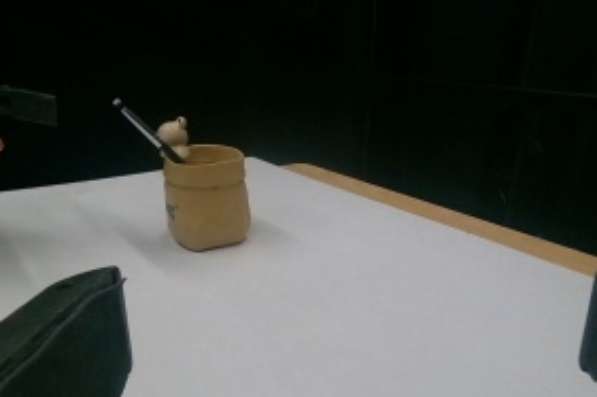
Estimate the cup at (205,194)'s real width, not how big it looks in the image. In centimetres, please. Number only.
6.8
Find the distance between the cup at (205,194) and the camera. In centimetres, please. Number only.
37.9
